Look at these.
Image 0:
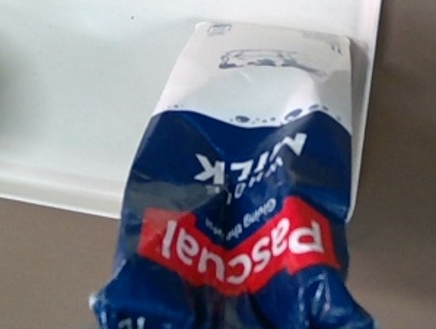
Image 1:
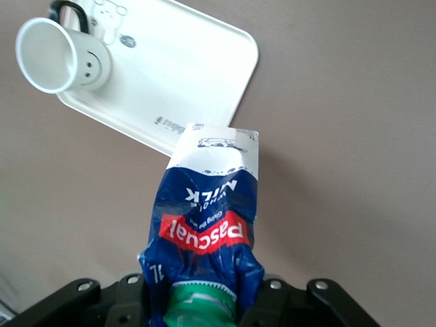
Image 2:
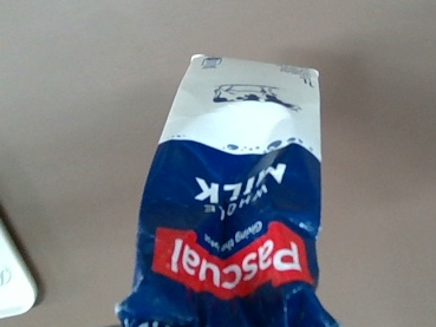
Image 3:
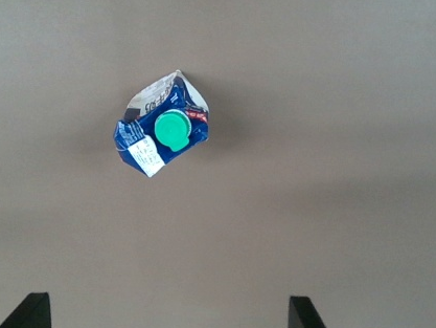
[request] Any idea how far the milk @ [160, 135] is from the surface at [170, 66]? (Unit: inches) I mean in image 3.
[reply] 7.9 inches.
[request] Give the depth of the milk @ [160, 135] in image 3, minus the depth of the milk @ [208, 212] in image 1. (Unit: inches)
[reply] 9.5 inches.
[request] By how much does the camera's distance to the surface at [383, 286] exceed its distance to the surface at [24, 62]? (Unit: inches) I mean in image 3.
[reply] 4.5 inches.
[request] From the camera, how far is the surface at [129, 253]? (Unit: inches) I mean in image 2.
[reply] 20.5 inches.
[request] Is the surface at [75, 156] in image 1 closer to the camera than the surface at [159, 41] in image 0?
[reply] No.
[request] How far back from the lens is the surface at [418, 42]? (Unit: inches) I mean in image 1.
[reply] 13.2 inches.
